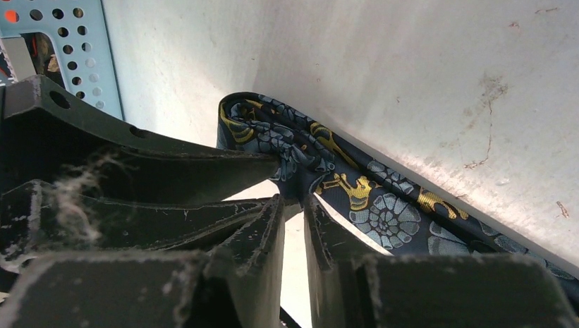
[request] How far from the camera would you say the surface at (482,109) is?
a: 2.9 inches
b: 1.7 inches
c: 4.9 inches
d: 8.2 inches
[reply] c: 4.9 inches
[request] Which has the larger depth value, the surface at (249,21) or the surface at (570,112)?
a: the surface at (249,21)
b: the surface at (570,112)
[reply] a: the surface at (249,21)
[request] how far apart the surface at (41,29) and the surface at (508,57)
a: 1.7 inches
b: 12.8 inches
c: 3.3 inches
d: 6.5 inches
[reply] b: 12.8 inches
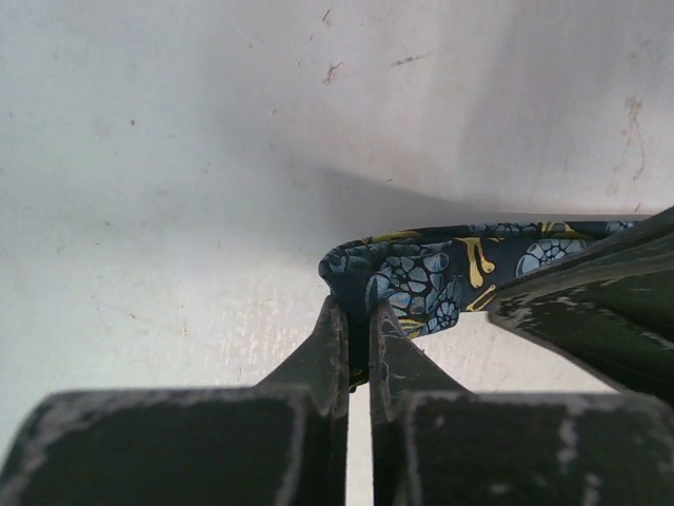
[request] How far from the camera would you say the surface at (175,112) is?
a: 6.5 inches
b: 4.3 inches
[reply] a: 6.5 inches
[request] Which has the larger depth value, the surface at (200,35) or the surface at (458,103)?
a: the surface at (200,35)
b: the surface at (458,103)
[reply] b: the surface at (458,103)
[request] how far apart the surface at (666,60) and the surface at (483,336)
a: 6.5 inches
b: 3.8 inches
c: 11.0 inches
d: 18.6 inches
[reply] a: 6.5 inches
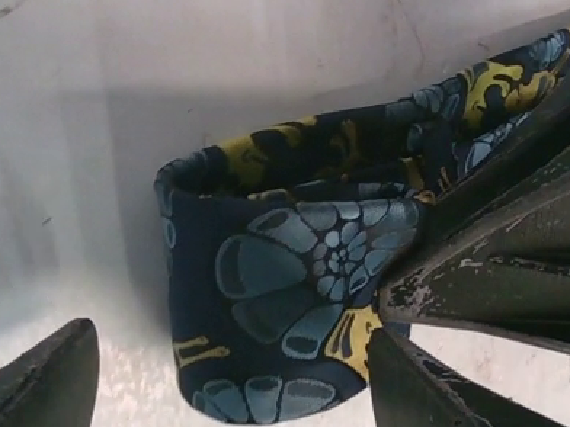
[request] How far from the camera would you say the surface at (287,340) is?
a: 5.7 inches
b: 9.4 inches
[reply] a: 5.7 inches
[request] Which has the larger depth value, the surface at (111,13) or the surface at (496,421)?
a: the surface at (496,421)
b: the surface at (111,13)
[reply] b: the surface at (111,13)
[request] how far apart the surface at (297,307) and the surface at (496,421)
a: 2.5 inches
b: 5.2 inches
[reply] a: 2.5 inches
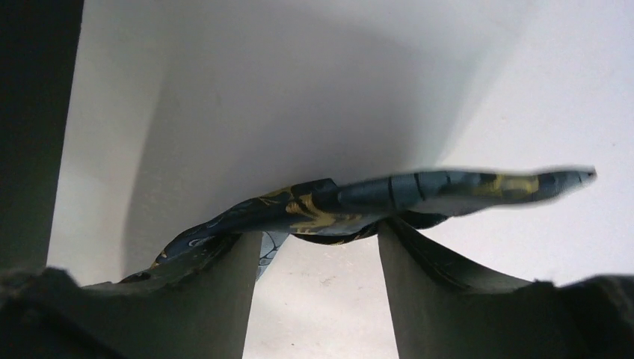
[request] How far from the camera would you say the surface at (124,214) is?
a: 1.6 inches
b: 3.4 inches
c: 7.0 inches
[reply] c: 7.0 inches
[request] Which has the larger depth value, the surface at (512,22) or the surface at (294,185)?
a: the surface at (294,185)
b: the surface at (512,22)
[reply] a: the surface at (294,185)
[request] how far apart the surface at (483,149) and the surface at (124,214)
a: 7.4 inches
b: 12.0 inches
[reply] a: 7.4 inches
